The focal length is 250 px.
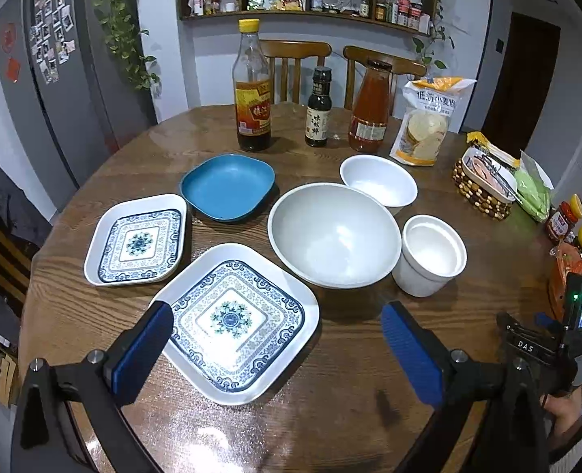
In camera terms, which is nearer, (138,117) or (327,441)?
(327,441)

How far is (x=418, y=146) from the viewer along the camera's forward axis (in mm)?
399

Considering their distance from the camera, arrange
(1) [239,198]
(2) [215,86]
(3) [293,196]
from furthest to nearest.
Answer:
(2) [215,86], (1) [239,198], (3) [293,196]

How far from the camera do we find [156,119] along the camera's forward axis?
123.2 cm

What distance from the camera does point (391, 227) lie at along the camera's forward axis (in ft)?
0.840

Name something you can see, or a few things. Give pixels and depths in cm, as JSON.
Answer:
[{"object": "round wooden table", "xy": [344, 372], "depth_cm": 20.6}, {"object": "big white bowl", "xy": [334, 233], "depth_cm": 30.0}, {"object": "blue dish", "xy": [227, 185], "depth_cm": 36.0}, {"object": "smaller patterned plate", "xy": [137, 245], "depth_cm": 28.1}, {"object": "large patterned square plate", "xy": [238, 319], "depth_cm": 23.3}, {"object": "flour bag", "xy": [427, 125], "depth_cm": 37.0}]

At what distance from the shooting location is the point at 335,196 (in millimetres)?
294

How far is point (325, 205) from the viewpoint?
0.971ft

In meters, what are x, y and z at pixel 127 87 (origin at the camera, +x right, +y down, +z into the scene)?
(-0.833, -0.769, 0.899)

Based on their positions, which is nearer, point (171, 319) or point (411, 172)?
point (171, 319)

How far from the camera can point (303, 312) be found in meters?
0.242

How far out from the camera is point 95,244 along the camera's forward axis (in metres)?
0.261

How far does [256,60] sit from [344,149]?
238 millimetres

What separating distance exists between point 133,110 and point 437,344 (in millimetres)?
1500

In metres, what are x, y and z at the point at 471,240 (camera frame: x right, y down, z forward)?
(0.289, 0.008, 0.323)

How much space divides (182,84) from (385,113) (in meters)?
1.181

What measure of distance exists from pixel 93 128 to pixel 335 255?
122.4 cm

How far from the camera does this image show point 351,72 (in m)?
0.982
